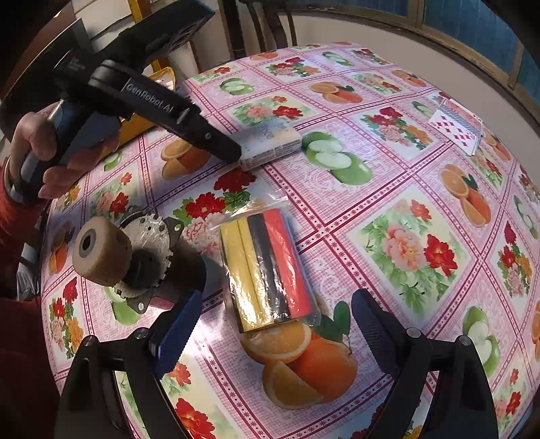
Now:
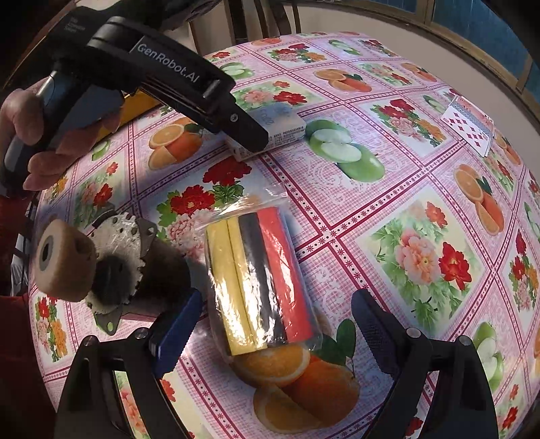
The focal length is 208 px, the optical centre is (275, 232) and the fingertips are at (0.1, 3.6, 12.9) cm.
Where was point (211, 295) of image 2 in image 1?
[226, 282]
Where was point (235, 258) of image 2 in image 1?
[246, 250]
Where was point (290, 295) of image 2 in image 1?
[292, 280]
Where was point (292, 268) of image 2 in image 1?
[293, 258]
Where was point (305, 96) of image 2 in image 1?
[301, 109]
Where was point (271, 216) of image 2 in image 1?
[274, 217]
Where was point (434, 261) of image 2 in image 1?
[419, 251]
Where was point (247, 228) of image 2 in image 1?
[255, 226]
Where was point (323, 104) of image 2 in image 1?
[317, 117]
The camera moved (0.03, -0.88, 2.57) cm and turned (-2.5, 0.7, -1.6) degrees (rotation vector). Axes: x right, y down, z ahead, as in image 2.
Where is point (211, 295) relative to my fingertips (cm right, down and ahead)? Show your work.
In image 1: (226, 282)
Lens distortion: small
With the camera's turn undone = (226, 282) rotated by (2.5, -0.7, 1.6) degrees = (223, 271)
Shift in y = 271 - 295 = -24 px
Pixels from centre = 271 - 232 = 39 px
Depth = (focal length × move down - pixels from centre × move ahead) / shift = (208 × (-0.88) - 39 × 2.57) / (-24) = (-183.04 - 100.23) / (-24) = -283.27 / (-24) = 11.8 cm
Right of the camera ≈ -3.9 cm
Down from the camera ≈ 3.8 cm
From the fingertips = (right, down, depth) - fingertips = (-3.9, 3.8, 11.8) - (0.1, 3.6, 12.9) = (-4.0, 0.2, -1.1) cm
If I closed now, would that point be between the fingertips? maybe
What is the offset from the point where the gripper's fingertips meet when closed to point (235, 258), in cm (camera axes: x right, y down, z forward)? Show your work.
In image 1: (246, 250)
Lens distortion: small
With the camera's turn undone = (246, 250) rotated by (2.5, -0.7, 1.6) degrees = (243, 240)
Shift in y = 240 - 258 = -18 px
Pixels from centre = 240 - 232 = 8 px
Depth = (focal length × move down - pixels from centre × move ahead) / shift = (208 × (-0.88) - 8 × 2.57) / (-18) = (-183.04 - 20.56) / (-18) = -203.6 / (-18) = 11.3 cm
Right of the camera = (x - centre x) × depth / focal length = (235 - 275) × 11.3 / 208 = -2.2 cm
Down from the camera = (y - centre y) × depth / focal length = (258 - 232) × 11.3 / 208 = 1.4 cm
From the fingertips = (right, down, depth) - fingertips = (-2.2, 1.4, 11.3) - (0.1, 3.6, 12.9) = (-2.3, -2.2, -1.6) cm
If I closed now, would that point be between the fingertips? no
